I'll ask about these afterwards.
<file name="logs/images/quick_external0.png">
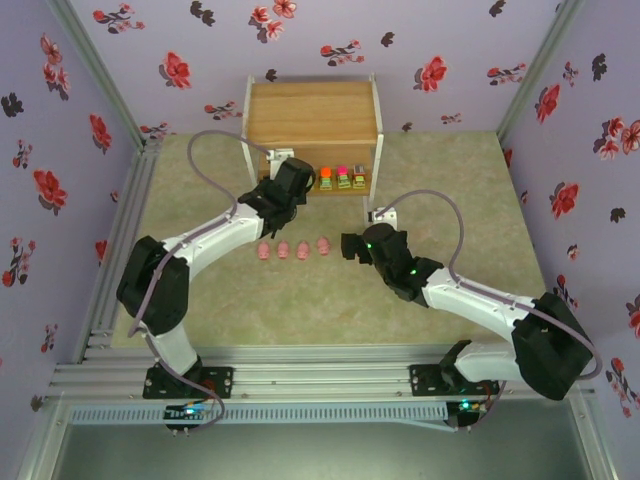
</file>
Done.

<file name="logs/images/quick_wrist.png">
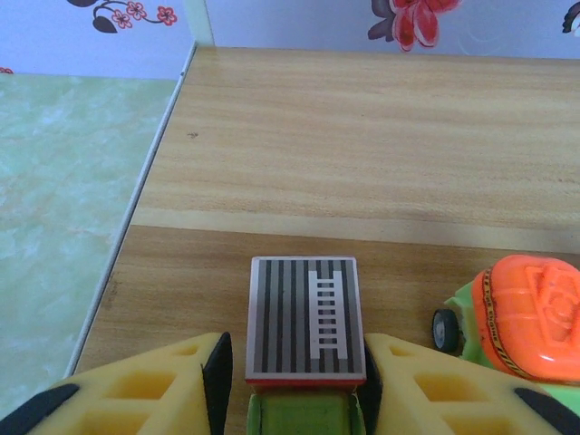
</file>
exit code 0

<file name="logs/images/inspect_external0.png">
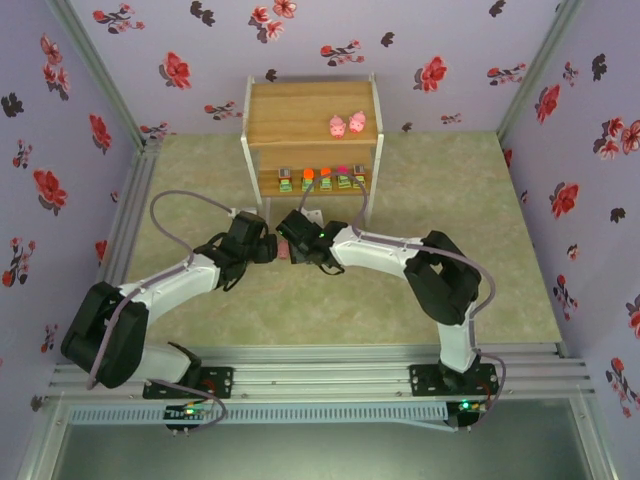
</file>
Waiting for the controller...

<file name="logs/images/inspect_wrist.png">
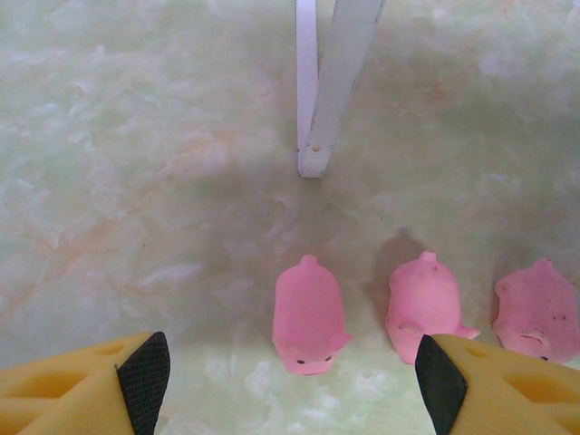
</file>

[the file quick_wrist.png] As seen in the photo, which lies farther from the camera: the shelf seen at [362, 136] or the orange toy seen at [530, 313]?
The shelf, I'd say.

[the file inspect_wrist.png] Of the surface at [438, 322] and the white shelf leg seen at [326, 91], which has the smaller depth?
Looks like the white shelf leg seen at [326, 91].

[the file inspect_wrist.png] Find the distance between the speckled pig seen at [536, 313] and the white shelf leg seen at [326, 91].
About 0.130m.

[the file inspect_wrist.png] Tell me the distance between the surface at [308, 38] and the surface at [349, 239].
Around 0.119m, point to point.

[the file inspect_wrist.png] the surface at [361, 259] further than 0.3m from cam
no

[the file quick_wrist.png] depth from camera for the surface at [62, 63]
It's 0.428m away.

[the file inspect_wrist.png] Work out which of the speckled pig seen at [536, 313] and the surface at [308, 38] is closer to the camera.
I'd say the speckled pig seen at [536, 313].

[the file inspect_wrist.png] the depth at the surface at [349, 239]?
Estimated at 0.178m.

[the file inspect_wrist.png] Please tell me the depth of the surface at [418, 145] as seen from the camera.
0.195m, roughly.

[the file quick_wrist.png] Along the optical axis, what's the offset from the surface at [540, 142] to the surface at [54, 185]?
By about 0.193m.

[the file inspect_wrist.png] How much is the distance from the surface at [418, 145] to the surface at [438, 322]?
0.097m or so.

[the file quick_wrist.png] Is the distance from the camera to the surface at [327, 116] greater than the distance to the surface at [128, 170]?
no

